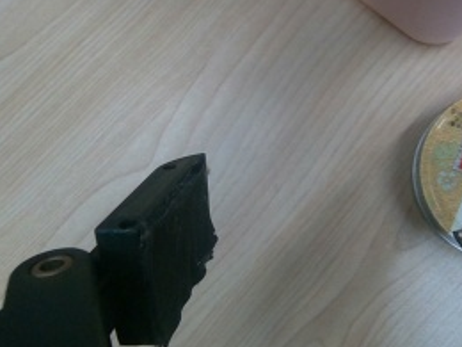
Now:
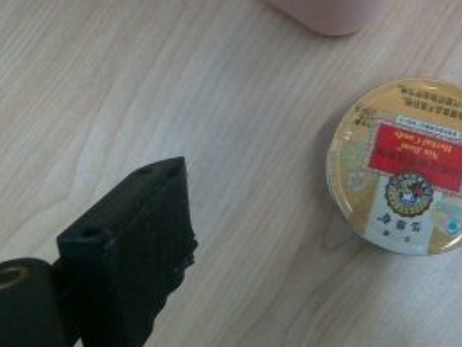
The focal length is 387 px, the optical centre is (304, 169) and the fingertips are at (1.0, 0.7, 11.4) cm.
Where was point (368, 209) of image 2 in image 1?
[456, 208]
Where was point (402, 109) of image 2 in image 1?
out of view
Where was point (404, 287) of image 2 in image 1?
out of view
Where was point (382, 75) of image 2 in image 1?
out of view
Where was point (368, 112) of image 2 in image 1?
out of view
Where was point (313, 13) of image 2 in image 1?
[411, 20]
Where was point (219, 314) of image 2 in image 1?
[284, 299]
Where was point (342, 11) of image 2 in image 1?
[439, 22]
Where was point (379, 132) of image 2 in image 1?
out of view
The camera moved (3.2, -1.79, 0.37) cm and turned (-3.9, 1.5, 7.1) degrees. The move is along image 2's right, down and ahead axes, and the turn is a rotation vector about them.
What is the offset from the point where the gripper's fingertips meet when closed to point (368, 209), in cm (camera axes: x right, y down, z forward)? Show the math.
Same point in image 1: (456, 208)
Lens distortion: small
Without the rotation = (456, 208) rotated by (3.9, -1.5, -7.1) degrees = (446, 163)
Disparity in x = 446 - 368 = 78 px
Pixels from centre = 446 - 304 = 142 px
Depth = (focal length * move right - pixels from centre * move ahead) / disparity = (387 * 3.2 - 142 * 0.37) / 78 = (1238.4 - 52.54) / 78 = 1185.86 / 78 = 15.2 cm
Right of the camera = (x - centre x) * depth / focal length = (368 - 304) * 15.2 / 387 = 2.5 cm
Down from the camera = (y - centre y) * depth / focal length = (209 - 169) * 15.2 / 387 = 1.6 cm
From the fingertips = (right, down, depth) - fingertips = (2.5, 1.6, 15.2) - (1.0, 0.7, 11.4) = (1.5, 0.9, 3.8) cm
Is that point where the fingertips would close? no
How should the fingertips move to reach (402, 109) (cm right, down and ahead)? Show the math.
Same point in image 1: out of view, so can't triangulate
Depth ≈ 15.3 cm
Right of the camera = (x - centre x) * depth / focal length = (402 - 304) * 15.3 / 387 = 3.9 cm
Down from the camera = (y - centre y) * depth / focal length = (109 - 169) * 15.3 / 387 = -2.4 cm
From the fingertips = (right, down, depth) - fingertips = (3.9, -2.4, 15.3) - (1.0, 0.7, 11.4) = (2.9, -3.1, 3.9) cm
Is that point where the fingertips would close? no
